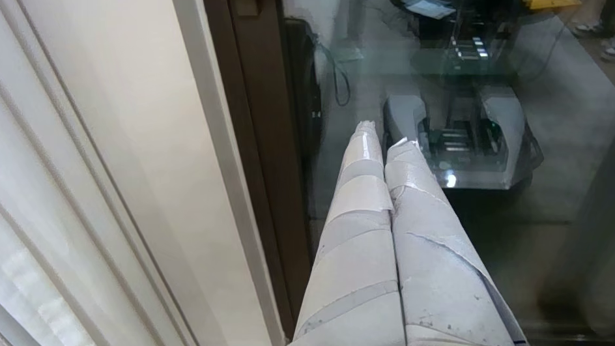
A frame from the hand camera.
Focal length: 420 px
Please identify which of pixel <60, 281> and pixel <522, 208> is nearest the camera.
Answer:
Pixel <60, 281>.
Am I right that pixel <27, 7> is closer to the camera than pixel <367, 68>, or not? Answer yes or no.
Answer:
Yes.
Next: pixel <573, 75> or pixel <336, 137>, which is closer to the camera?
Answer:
Pixel <573, 75>.
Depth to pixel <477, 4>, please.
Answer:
57.7 centimeters.
